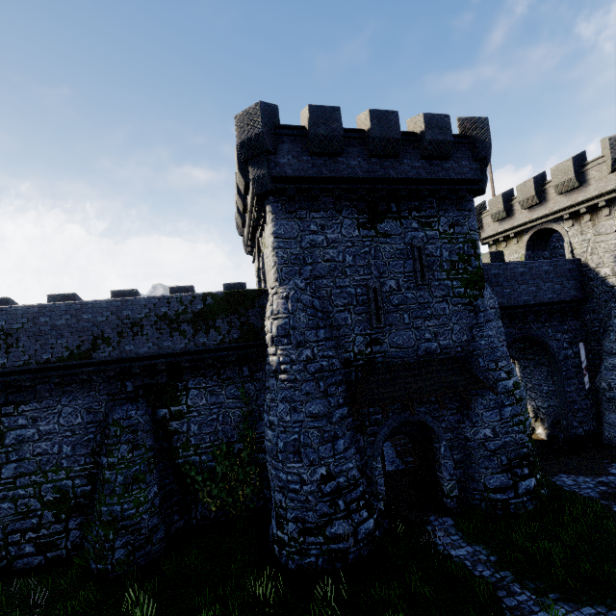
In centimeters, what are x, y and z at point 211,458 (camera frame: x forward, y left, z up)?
(1401, 440, -685)

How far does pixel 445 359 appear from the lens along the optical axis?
13.4 m

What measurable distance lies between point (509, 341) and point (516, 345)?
3601 millimetres

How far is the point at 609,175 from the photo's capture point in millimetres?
17328

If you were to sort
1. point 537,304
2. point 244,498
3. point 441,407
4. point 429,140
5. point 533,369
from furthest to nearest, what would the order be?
point 533,369 → point 537,304 → point 244,498 → point 429,140 → point 441,407

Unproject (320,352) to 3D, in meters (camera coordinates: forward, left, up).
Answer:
(11.75, -0.46, -1.71)

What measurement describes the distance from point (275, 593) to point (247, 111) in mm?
16836

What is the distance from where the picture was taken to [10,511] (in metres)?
12.2

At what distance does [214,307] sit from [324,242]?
5.81 meters

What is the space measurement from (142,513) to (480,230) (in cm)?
2956

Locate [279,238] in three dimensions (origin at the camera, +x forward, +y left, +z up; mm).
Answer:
(12328, 1136, 2793)

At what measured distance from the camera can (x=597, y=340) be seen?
19.0m

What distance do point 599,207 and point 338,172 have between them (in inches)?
674

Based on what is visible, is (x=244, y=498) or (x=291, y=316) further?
(x=244, y=498)

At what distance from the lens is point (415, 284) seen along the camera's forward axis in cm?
1354

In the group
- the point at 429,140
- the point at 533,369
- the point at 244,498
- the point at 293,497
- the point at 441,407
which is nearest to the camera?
the point at 293,497

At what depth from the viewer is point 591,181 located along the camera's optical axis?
18.2 m

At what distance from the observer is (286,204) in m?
12.5

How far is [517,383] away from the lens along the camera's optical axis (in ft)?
45.5

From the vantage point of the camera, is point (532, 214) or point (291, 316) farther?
point (532, 214)

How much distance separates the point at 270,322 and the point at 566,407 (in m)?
19.2

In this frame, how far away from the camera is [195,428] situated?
549 inches

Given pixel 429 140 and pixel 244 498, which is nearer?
pixel 429 140
